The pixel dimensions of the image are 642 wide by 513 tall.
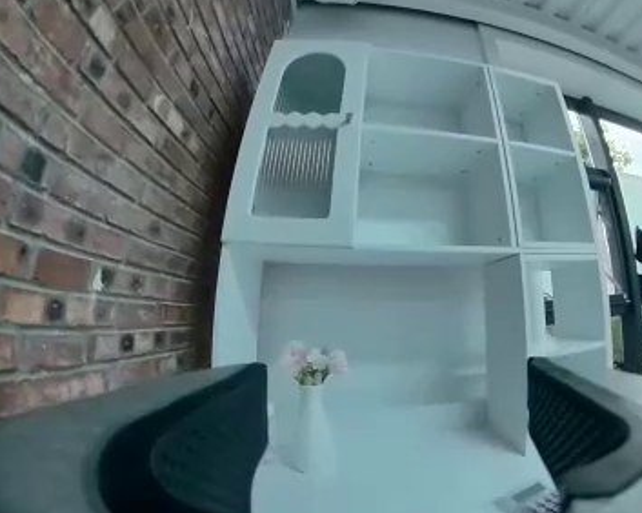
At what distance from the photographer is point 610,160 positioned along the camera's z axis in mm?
1069

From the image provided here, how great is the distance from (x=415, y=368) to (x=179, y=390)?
864mm

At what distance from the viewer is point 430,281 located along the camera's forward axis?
85.3cm

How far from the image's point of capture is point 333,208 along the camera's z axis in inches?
23.77

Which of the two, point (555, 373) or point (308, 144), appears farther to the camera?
point (308, 144)

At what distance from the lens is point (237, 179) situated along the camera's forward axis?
2.139 ft

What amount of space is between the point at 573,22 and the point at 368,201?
1.932m

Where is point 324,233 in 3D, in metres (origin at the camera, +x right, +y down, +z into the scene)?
(0.007, -0.049, 0.597)

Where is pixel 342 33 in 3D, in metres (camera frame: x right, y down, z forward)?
(0.044, -1.123, 1.154)

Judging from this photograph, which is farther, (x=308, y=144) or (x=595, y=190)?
(x=595, y=190)

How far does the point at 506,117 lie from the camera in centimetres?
83.1

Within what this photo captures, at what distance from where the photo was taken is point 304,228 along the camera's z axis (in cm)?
60.7

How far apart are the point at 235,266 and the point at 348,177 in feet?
1.112

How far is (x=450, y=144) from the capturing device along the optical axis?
655 millimetres

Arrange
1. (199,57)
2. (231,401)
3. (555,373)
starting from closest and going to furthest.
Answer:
(555,373)
(231,401)
(199,57)

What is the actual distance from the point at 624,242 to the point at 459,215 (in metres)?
1.302

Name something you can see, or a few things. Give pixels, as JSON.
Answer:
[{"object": "calculator", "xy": [539, 508]}]

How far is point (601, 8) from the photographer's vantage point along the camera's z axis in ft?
2.324
